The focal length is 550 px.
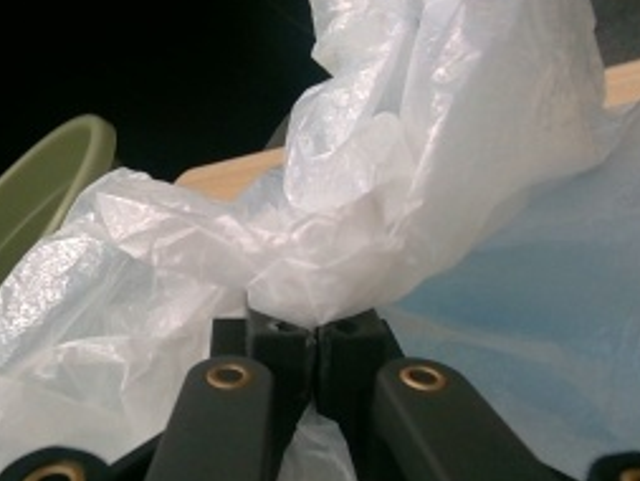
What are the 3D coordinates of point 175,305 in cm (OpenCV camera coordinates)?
(-3.3, 1.5, 12.3)

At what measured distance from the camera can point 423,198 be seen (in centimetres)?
9.7

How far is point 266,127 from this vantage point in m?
1.51

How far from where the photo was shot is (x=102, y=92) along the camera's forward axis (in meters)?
1.19

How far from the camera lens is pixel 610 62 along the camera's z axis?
139.5 cm

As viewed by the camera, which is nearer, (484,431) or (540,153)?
(484,431)

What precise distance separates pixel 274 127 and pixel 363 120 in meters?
1.45

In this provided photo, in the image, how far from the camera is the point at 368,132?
0.11m

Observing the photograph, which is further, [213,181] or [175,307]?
[213,181]

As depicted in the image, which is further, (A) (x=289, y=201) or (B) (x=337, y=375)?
(A) (x=289, y=201)

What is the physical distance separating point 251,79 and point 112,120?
413 mm

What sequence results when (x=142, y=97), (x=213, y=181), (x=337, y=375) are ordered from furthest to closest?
1. (x=142, y=97)
2. (x=213, y=181)
3. (x=337, y=375)

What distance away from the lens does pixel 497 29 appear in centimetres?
10.0

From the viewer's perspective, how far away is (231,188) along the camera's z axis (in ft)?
1.95

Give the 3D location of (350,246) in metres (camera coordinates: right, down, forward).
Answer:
(0.005, 0.001, 0.095)

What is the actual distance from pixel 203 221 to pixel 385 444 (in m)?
0.07

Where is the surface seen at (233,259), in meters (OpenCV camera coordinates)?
(-0.017, 0.004, 0.110)

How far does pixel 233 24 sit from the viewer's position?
1.42 meters

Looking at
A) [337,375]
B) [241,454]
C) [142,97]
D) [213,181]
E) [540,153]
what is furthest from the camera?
[142,97]

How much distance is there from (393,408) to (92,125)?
0.25 metres

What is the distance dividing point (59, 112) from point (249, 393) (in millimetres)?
1223

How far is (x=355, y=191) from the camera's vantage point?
10.0cm
